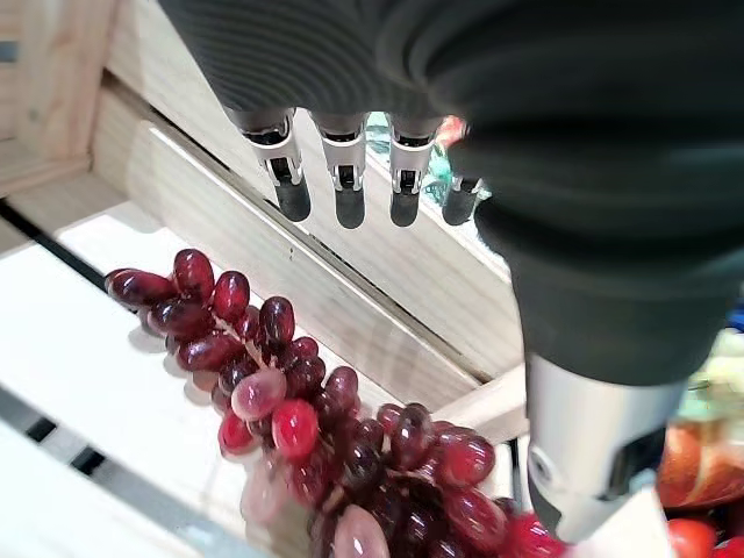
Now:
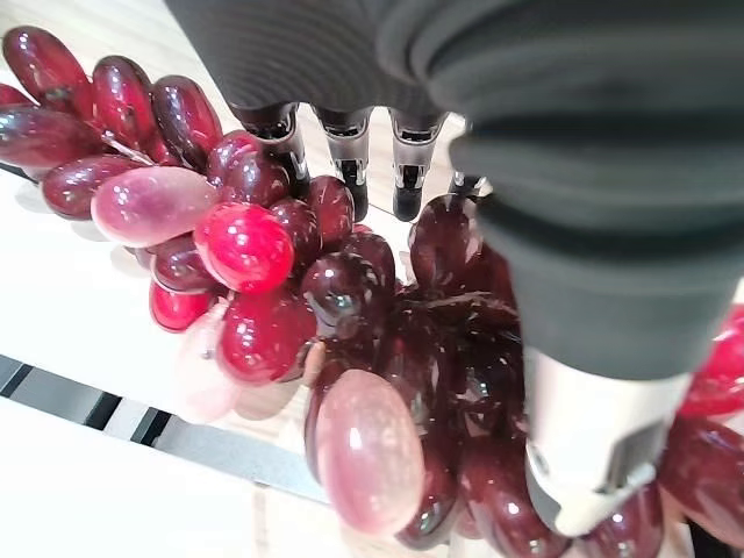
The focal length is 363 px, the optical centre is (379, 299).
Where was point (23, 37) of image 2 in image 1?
[191, 258]
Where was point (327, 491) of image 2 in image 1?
out of view
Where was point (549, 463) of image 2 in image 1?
on the gripper
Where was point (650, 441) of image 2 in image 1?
on the gripper
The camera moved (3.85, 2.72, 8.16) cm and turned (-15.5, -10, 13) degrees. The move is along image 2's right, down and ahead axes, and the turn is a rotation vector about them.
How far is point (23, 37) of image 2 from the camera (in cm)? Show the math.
In image 1: (191, 258)
Lens distortion: small
Without the rotation = (191, 258) rotated by (15.5, 10, -13) degrees = (243, 197)
Parallax in x = 243 - 23 = 220 px
Pixels from centre = 243 - 379 = -136 px
Depth = (focal length · move right - pixels from centre · move ahead) / parallax = (363 · 3.85 - (-136) · 8.16) / 220 = (1397.55 - (-1109.76)) / 220 = 2507.31 / 220 = 11.4 cm
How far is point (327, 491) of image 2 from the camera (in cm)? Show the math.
In image 1: out of view, so can't triangulate
Estimated depth ≈ 8.2 cm
